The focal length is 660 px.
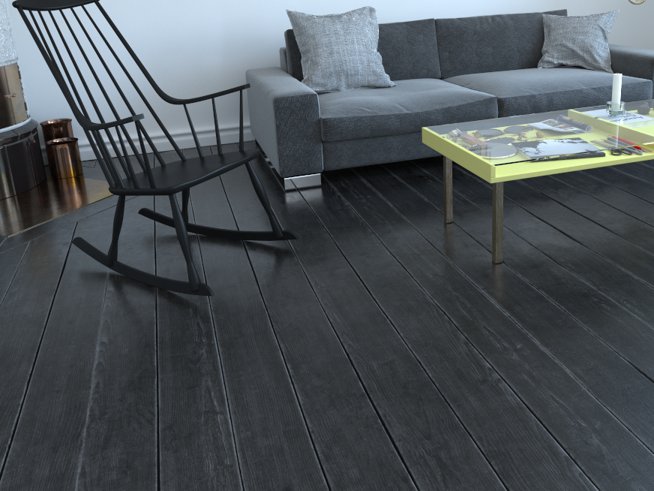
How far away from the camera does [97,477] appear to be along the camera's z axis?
1549 millimetres

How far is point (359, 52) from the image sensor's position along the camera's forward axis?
11.7ft

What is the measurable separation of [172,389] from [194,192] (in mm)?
1690

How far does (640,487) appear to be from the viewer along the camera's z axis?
4.59 ft

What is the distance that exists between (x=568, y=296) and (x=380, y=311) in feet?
1.99

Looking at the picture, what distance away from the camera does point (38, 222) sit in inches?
122

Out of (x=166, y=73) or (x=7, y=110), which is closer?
(x=7, y=110)

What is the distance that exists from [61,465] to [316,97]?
80.0 inches

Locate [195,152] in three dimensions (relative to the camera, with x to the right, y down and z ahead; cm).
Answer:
(-82, -58, 412)

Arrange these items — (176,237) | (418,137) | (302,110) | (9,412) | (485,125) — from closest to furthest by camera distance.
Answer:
1. (9,412)
2. (176,237)
3. (302,110)
4. (418,137)
5. (485,125)

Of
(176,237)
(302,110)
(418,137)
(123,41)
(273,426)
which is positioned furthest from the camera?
(418,137)

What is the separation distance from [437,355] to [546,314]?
0.41m

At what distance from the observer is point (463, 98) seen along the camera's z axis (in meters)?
3.35

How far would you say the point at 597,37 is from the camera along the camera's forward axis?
12.6 feet

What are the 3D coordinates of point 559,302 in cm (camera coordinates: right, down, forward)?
(74, 18, 210)

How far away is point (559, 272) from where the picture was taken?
7.50 feet

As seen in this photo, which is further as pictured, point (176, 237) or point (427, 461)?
point (176, 237)

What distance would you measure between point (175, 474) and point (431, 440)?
576mm

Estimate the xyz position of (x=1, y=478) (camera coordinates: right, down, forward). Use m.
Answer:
(-0.72, 0.51, 1.57)

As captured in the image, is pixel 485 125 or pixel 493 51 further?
pixel 485 125

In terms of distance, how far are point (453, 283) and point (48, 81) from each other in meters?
2.85

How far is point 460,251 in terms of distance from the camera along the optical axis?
8.22 feet

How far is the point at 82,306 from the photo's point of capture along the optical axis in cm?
230
